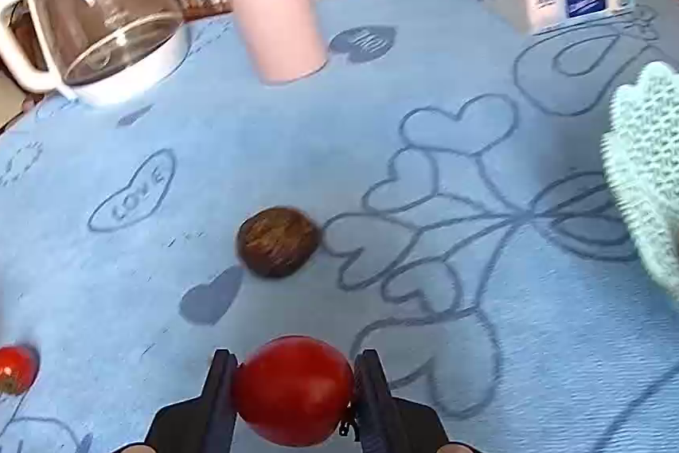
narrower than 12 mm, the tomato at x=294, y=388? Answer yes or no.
no
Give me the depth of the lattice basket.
~191 mm
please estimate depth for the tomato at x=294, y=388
~105 mm
